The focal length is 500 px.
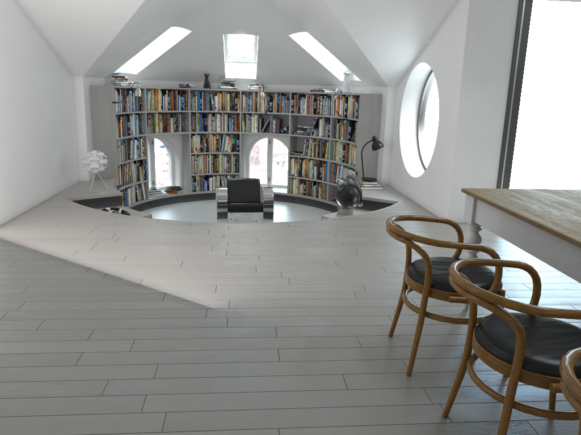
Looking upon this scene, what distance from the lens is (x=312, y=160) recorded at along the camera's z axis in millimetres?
9084

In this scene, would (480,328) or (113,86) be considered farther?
(113,86)

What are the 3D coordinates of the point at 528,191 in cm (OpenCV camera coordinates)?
(148, -7, 313)

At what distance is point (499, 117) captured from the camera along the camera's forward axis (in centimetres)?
533

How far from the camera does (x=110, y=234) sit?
4.71 metres

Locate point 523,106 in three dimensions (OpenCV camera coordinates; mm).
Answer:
(9039, -3719, 19518)

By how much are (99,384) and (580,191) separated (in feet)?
9.85

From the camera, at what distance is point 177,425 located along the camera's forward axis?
6.84ft

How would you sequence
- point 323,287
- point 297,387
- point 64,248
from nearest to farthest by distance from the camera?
point 297,387
point 323,287
point 64,248

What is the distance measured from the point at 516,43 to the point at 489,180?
4.70ft

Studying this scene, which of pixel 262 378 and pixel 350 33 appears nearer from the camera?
pixel 262 378

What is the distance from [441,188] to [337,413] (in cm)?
396

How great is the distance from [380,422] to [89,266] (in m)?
2.63

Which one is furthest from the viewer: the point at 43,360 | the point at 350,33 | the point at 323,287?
the point at 350,33

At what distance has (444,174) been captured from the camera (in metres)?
5.62

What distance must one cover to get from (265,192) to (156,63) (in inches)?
117

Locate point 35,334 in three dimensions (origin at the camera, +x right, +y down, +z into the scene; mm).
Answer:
(-1421, 737, 2802)

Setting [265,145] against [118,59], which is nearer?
[118,59]

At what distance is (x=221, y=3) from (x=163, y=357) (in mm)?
6103

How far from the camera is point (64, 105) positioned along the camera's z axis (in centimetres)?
663

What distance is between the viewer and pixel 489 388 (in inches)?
72.9

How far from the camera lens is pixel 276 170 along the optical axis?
33667 mm

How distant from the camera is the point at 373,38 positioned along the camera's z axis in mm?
6037
